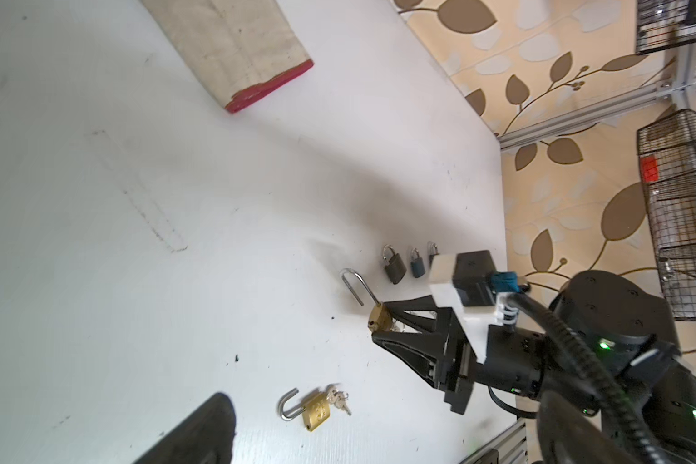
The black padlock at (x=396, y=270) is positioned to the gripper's right.
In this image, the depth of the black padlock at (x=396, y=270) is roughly 42.2 centimeters.
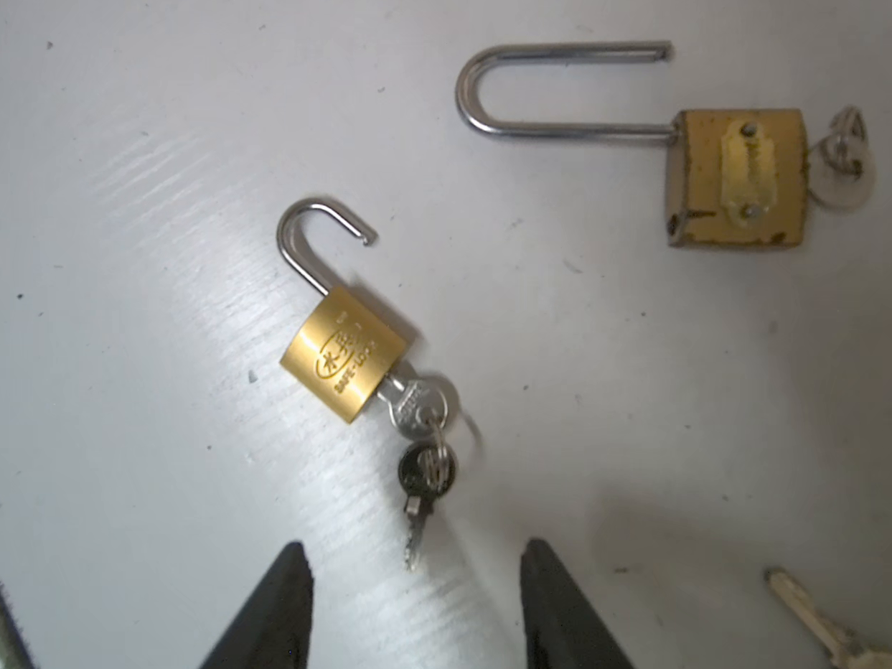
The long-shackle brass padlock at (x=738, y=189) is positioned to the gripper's right.
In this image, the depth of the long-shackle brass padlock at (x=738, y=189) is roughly 10.8 centimeters.
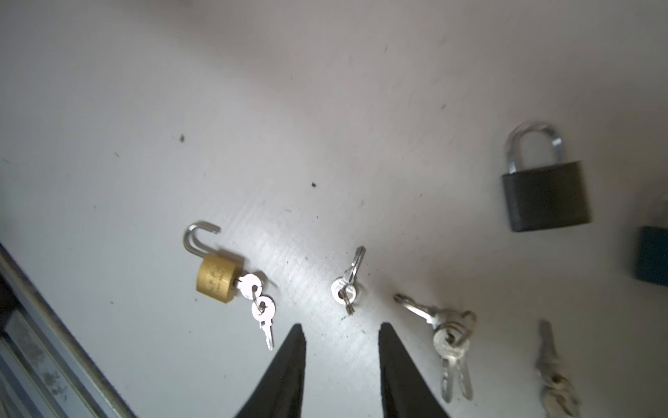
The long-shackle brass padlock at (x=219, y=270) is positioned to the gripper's left.
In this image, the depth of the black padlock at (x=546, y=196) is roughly 11.3 centimeters.
